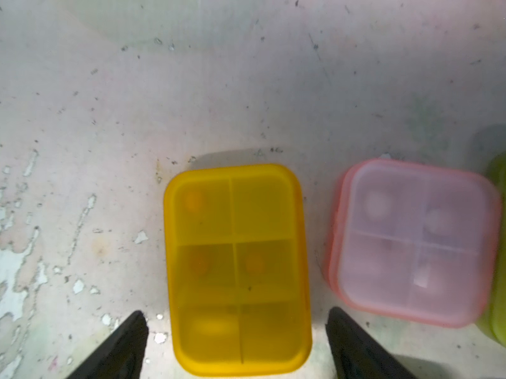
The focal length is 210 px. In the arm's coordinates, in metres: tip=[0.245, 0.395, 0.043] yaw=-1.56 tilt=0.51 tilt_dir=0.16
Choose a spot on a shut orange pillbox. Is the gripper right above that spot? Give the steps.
Shut orange pillbox: at (237, 269)
Going straight down, the gripper lands at: (232, 316)
Offset right in the image ~ 0.002 m
Offset up in the image ~ 0.020 m
Image right, in the arm's axes = (cos(yaw), sin(yaw)) = (cos(-1.56), sin(-1.56)) = (0.011, -1.000)
Image up, in the arm's axes = (-sin(yaw), cos(yaw)) = (1.000, 0.011)
Move = offset right * image right + offset up * image up = 0.002 * (0.011, -1.000) + 0.020 * (1.000, 0.011) = (0.020, -0.002) m
New position = tip + move = (0.245, 0.395) + (0.020, -0.002) = (0.265, 0.393) m
Distance to move = sqrt(0.020**2 + (-0.002)**2) = 0.02010 m
Lined up (within 0.02 m)? 0.02010 >= 0.02, so no
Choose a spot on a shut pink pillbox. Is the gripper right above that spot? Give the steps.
Shut pink pillbox: at (411, 242)
Going straight down, the gripper lands at: (232, 316)
Offset right in the image ~ 0.084 m
Offset up in the image ~ 0.031 m
Image right, in the arm's axes = (cos(yaw), sin(yaw)) = (cos(-1.56), sin(-1.56)) = (0.011, -1.000)
Image up, in the arm's axes = (-sin(yaw), cos(yaw)) = (1.000, 0.011)
Move = offset right * image right + offset up * image up = 0.084 * (0.011, -1.000) + 0.031 * (1.000, 0.011) = (0.032, -0.084) m
New position = tip + move = (0.245, 0.395) + (0.032, -0.084) = (0.277, 0.311) m
Distance to move = sqrt(0.032**2 + (-0.084)**2) = 0.090 m
Lined up (within 0.02 m)? 0.090 >= 0.02, so no
